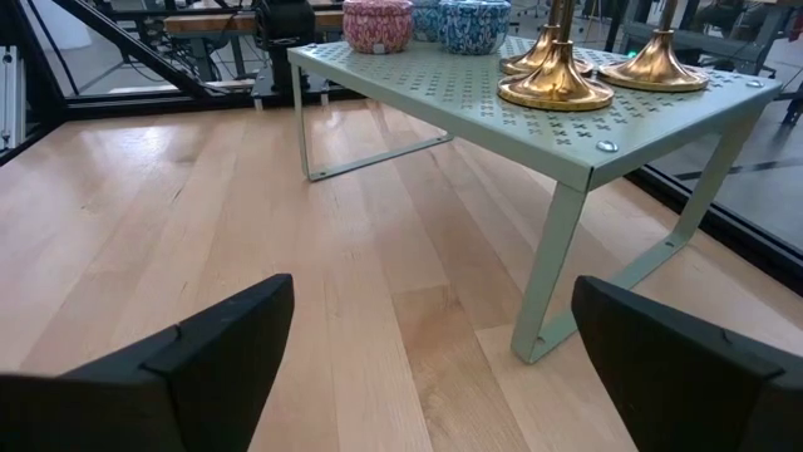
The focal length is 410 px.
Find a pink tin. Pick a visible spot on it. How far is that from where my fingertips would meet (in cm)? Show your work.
Where the fingertips would meet: at (440, 295), depth ~ 10.9 cm
Pink tin: at (378, 19), depth ~ 34.8 cm
Ahead = object depth - fingertip depth = 34.8 - 10.9 = 23.9 cm
Right of the fingertips ~ -2.9 cm
Down from the fingertips ~ -19.5 cm
Straight-line distance = sqrt(ahead**2 + right**2 + down**2) = sqrt(23.9**2 + (-2.9)**2 + (-19.5)**2) = 31.0 cm
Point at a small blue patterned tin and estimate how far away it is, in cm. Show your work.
Pixel: (474, 19)
Edge pixels: (441, 27), (507, 27)
Size in pixels = 507 - 441 = 66 px
True size ~ 5.8 cm
Depth = focal length * true size / size in pixels = 410 * 5.8 / 66 = 36.0 cm
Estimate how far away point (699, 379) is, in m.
0.068
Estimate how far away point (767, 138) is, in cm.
270.2
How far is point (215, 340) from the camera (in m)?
0.070
